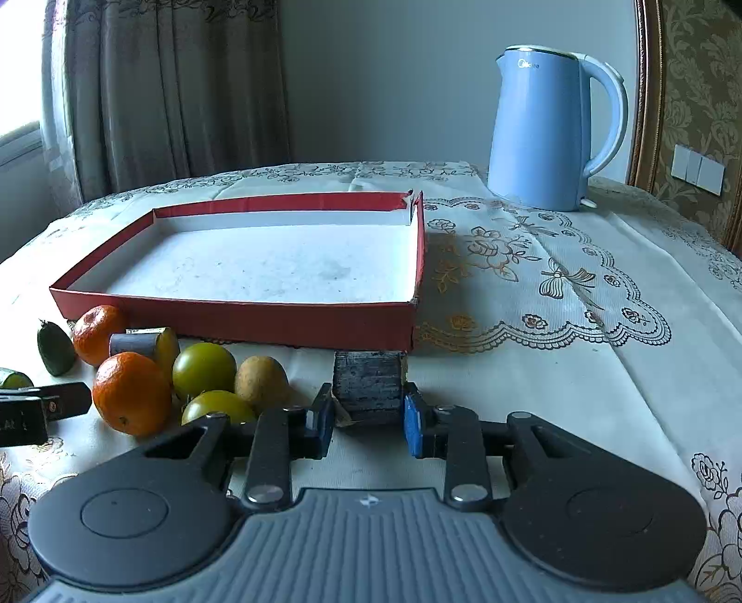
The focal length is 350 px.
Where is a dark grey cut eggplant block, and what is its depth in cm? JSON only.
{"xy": [369, 388], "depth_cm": 13.0}
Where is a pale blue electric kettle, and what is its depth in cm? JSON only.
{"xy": [540, 135], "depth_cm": 37.6}
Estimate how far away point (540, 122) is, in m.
0.369
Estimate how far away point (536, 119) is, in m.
0.371
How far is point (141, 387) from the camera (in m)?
0.137
